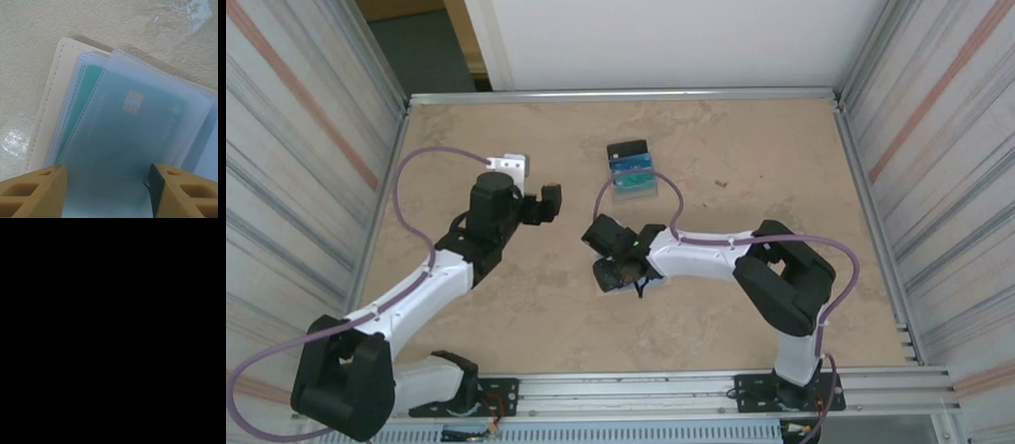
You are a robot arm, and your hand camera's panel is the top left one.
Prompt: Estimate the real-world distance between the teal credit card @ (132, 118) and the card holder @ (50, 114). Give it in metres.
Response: 0.046

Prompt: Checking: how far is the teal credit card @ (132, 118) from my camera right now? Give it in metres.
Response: 0.096

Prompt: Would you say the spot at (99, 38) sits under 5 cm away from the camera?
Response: No.

